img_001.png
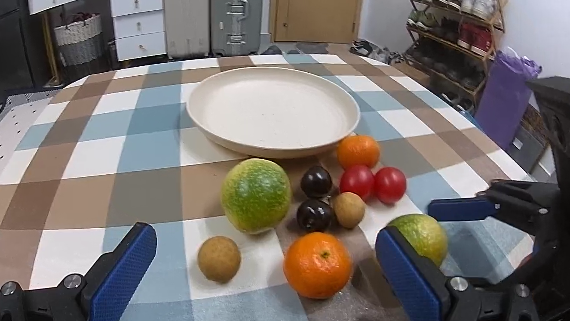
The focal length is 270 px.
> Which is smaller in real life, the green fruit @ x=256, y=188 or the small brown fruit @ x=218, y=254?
small brown fruit
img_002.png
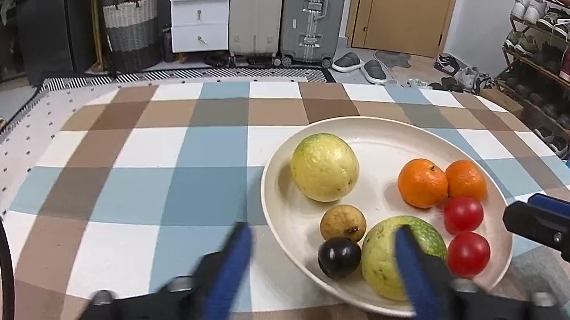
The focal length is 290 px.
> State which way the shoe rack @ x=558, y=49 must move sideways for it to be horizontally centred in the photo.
left
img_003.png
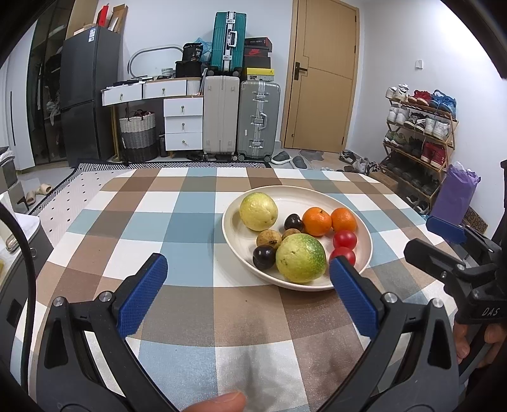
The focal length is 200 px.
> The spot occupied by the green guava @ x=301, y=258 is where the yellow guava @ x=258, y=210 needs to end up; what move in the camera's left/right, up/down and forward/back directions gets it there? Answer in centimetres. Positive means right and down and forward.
(3.8, 4.1, -7.1)
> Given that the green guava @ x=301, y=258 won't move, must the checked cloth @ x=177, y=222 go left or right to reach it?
right
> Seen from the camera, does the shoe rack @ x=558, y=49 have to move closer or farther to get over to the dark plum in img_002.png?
closer
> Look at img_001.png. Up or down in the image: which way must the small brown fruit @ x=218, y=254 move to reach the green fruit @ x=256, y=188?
up
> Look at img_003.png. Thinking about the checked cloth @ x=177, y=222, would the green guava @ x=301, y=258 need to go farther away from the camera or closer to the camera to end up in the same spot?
farther
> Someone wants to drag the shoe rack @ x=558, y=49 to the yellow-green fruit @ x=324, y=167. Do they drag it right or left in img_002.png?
left
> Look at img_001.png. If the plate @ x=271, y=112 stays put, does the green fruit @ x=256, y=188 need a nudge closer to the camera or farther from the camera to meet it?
farther
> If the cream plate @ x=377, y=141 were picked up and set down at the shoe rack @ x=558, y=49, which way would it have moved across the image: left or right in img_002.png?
right
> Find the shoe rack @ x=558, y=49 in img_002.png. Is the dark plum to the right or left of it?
left
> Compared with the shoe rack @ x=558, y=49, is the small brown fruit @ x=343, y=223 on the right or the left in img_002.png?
left
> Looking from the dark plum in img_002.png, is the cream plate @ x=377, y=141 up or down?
up
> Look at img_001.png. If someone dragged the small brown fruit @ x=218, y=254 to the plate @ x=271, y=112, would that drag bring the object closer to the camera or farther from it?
farther
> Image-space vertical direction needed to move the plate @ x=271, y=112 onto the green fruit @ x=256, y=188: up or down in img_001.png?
down
